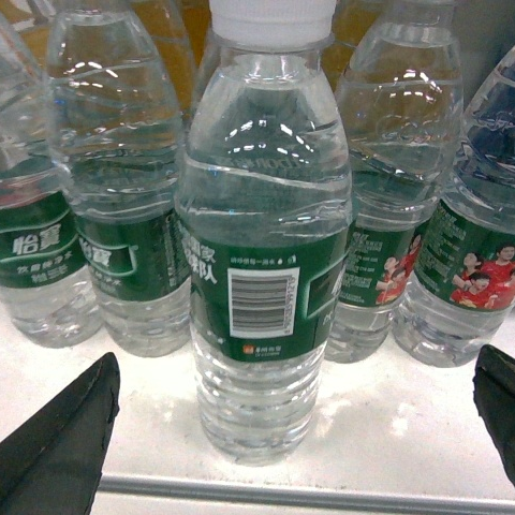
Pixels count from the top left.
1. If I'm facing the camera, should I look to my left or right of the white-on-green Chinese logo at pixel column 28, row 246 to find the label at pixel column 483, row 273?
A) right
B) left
B
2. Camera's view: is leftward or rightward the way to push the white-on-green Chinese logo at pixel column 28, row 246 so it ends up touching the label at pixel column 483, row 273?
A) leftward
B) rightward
B
